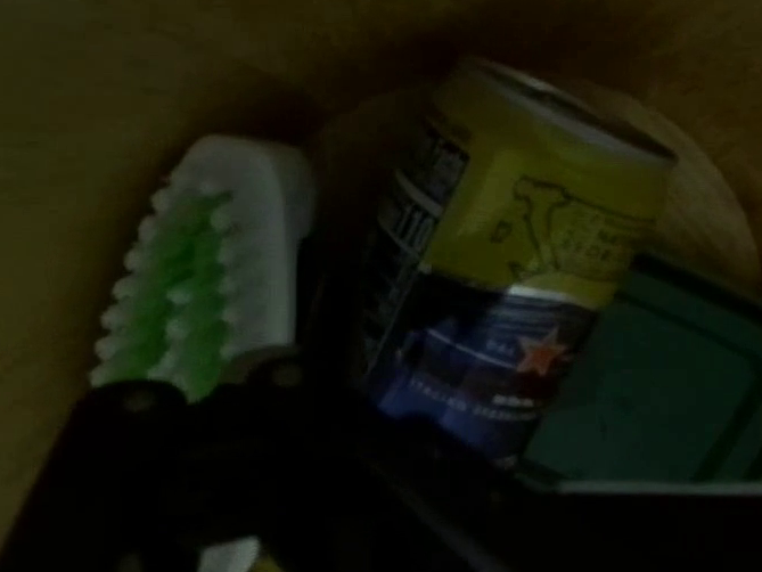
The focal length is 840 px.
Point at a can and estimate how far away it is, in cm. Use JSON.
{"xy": [522, 201], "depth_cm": 16.3}
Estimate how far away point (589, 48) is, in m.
0.195
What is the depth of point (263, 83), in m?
0.167
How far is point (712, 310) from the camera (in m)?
0.228
